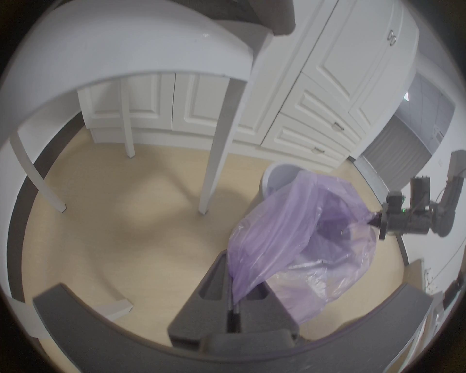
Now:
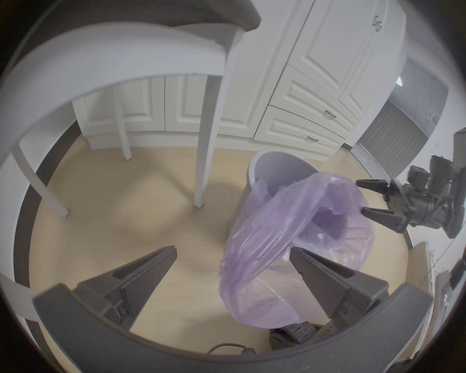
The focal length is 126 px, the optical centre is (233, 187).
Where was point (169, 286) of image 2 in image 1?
[167, 294]
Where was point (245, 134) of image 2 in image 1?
[252, 140]
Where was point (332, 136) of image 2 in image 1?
[338, 148]
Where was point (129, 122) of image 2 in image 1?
[135, 118]
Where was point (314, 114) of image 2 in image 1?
[323, 125]
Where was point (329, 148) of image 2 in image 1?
[335, 159]
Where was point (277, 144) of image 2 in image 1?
[284, 152]
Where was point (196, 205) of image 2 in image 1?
[200, 211]
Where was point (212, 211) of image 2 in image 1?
[215, 218]
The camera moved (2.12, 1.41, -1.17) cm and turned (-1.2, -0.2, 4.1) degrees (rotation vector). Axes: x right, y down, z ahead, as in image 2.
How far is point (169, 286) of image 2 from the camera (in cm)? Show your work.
In image 1: (167, 294)
Lens distortion: too large to triangulate
Estimated depth ≈ 23.3 cm
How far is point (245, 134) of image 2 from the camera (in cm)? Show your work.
In image 1: (252, 140)
Lens distortion: small
Corrected for the turn = (252, 140) rotated by (1.2, 0.2, -4.1) degrees = (249, 136)
Disparity in x = 249 - 245 = 4 px, too small to triangulate
Estimated depth ≈ 56.5 cm
